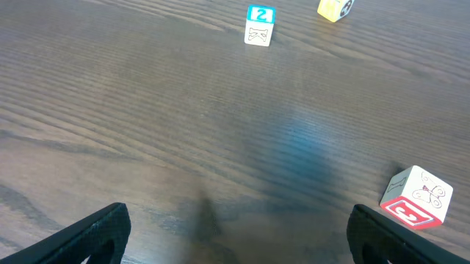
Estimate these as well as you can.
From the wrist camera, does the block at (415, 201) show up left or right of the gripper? right
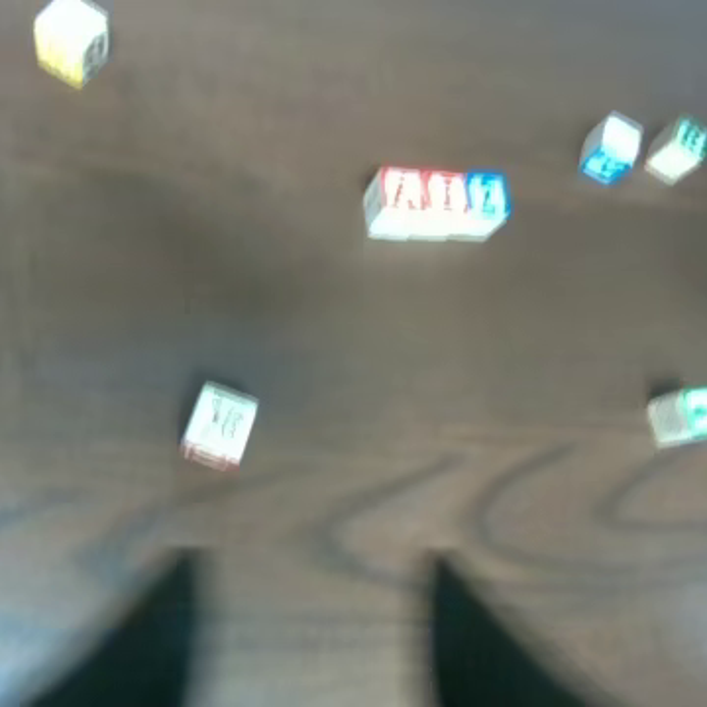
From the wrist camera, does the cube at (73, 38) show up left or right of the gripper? left
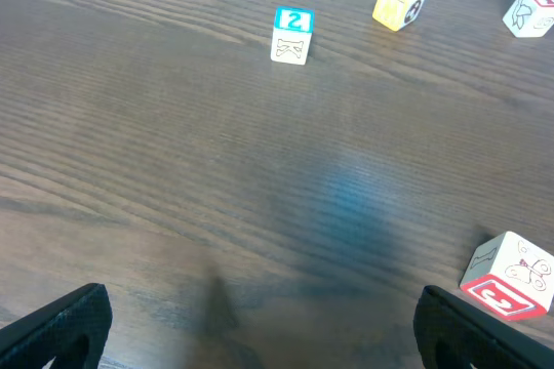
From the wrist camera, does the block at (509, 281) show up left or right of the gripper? right
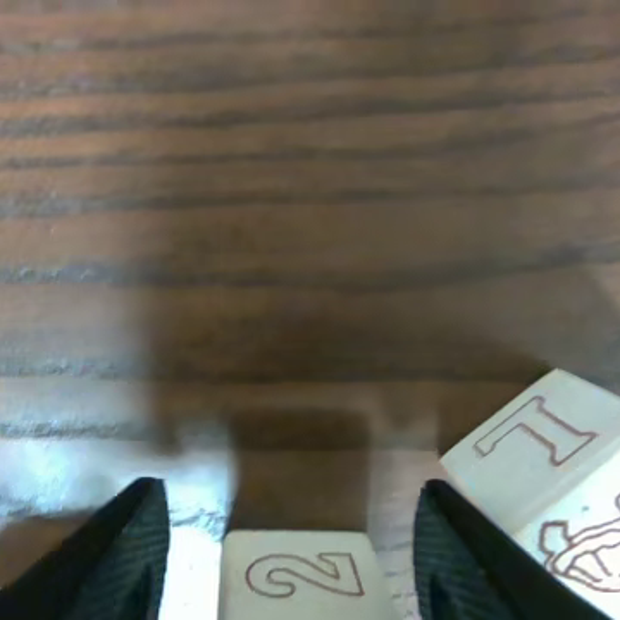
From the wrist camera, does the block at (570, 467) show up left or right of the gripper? right
